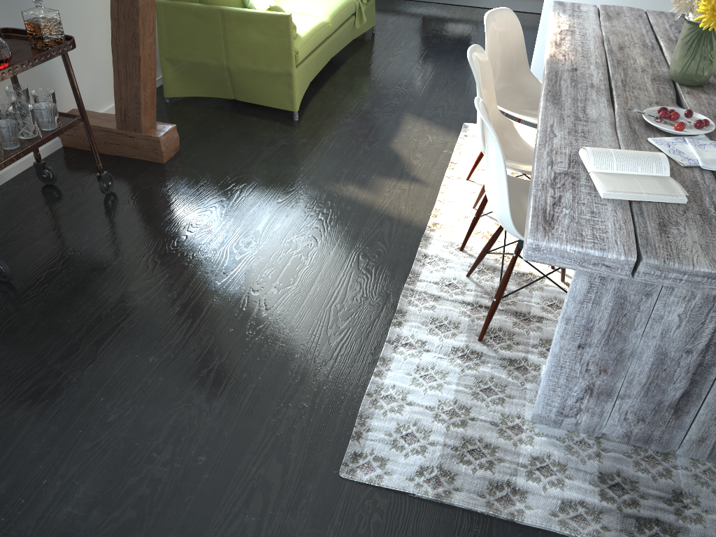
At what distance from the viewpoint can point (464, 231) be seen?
9.25 feet

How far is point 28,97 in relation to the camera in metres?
2.66

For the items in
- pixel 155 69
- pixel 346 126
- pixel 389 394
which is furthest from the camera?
pixel 346 126

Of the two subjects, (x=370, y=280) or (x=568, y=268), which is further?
(x=370, y=280)

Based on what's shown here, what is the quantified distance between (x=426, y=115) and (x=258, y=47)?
1.11 m

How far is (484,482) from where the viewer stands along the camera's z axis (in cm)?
173

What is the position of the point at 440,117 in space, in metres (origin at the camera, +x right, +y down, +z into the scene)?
(0.52, -0.96, 3.92)

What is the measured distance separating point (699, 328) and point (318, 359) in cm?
115

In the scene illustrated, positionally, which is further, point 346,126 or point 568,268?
point 346,126

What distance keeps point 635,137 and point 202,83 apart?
9.30ft

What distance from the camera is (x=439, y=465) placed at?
1.77 metres

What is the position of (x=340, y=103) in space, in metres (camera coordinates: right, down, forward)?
(-0.12, -1.08, 4.04)

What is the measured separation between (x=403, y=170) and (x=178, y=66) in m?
1.62

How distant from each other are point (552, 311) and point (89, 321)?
5.63 feet

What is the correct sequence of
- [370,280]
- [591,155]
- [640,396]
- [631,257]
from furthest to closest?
[370,280] → [640,396] → [591,155] → [631,257]

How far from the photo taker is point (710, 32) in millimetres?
2054

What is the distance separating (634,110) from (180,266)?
1756 mm

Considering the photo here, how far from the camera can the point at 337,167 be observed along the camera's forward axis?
3.29m

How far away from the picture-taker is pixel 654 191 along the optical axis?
58.5 inches

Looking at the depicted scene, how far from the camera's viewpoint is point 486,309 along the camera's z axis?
2.36 metres

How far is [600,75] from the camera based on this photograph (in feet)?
7.38

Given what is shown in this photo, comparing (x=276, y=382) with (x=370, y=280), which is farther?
(x=370, y=280)

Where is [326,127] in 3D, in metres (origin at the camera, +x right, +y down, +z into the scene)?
(-0.19, -0.84, 3.71)
